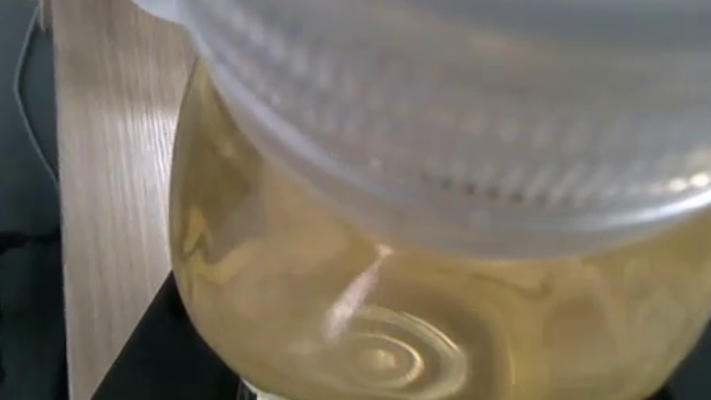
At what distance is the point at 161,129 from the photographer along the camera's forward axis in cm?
37.1

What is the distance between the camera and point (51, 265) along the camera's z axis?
94.1 centimetres

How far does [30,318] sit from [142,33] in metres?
0.722

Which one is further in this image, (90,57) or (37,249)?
(37,249)

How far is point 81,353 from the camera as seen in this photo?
0.300 metres

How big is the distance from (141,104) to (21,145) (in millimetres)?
779

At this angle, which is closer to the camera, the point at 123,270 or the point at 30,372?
the point at 123,270

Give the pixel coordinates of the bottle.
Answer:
(435,300)

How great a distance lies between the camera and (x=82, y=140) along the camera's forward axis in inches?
13.42

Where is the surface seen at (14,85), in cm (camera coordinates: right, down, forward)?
(-67.4, -22.7, 101.3)

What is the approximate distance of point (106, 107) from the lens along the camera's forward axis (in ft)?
1.171

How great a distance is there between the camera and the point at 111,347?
1.016ft

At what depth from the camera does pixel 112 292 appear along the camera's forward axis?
0.320 meters

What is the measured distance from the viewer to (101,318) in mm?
312

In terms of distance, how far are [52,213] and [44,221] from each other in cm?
2.1

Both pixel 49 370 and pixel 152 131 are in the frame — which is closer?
pixel 152 131

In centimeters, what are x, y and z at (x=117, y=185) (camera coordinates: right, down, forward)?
(-15.8, -1.0, 34.3)

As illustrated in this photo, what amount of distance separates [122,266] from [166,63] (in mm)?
160
